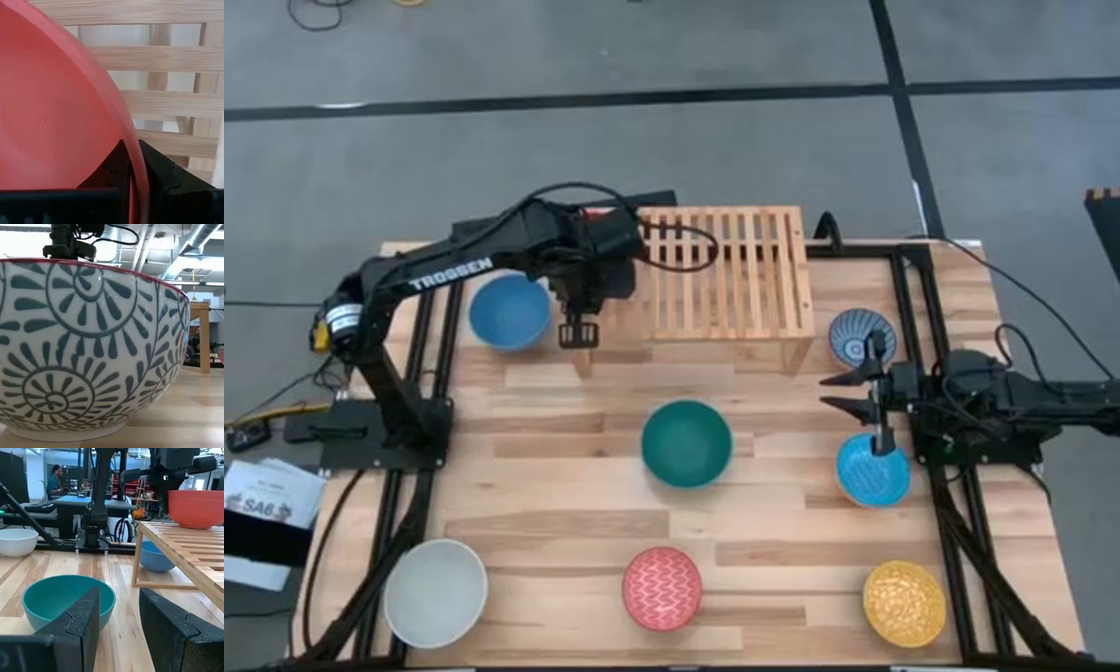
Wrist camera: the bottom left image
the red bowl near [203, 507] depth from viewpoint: 36 centimetres.
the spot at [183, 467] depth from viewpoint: 39 centimetres.
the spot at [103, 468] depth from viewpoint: 65 centimetres.
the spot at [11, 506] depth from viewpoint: 69 centimetres.
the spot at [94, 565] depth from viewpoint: 64 centimetres.
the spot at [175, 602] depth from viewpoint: 48 centimetres.
